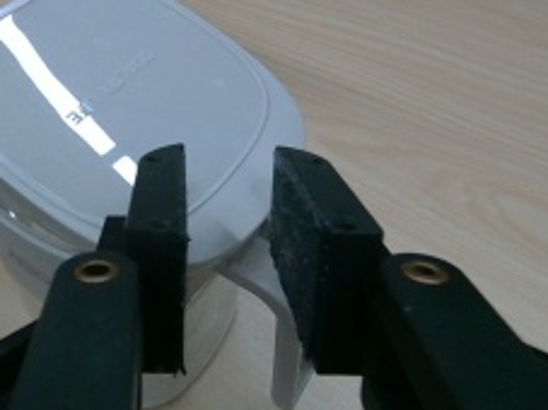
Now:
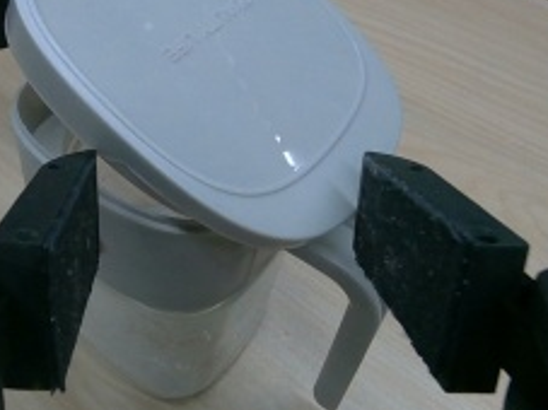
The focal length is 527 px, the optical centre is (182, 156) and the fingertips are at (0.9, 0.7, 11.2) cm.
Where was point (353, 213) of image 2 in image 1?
[263, 222]
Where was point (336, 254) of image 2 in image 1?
[254, 272]
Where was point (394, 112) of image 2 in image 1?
[298, 129]
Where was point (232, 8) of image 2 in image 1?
[135, 66]
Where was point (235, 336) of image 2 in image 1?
[196, 347]
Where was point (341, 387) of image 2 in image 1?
[292, 388]
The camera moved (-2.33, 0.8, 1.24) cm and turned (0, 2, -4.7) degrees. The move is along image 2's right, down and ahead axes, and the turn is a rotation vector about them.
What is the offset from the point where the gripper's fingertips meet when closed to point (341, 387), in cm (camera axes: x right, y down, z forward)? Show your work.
Same point in image 1: (292, 388)
Lens distortion: small
Without the rotation = (292, 388) rotated by (0, -2, 4.7) degrees = (254, 394)
Shift in x = 254 − 341 = -87 px
Pixels from centre = 254 − 182 = 72 px
Depth = (focal length × move right − pixels from centre × move ahead) ÷ shift = (527 × (-2.33) − 72 × 1.24) ÷ (-87) = (-1227.91 − 89.28) ÷ (-87) = -1317.19 ÷ (-87) = 15.1 cm
Right of the camera = (x − centre x) × depth ÷ focal length = (341 − 182) × 15.1 ÷ 527 = 4.6 cm
Down from the camera = (y − centre y) × depth ÷ focal length = (387 − 156) × 15.1 ÷ 527 = 6.6 cm
Offset = (right, down, depth) − fingertips = (4.6, 6.6, 15.1) − (0.9, 0.7, 11.2) = (3.7, 5.9, 3.9) cm
Between the fingers? no
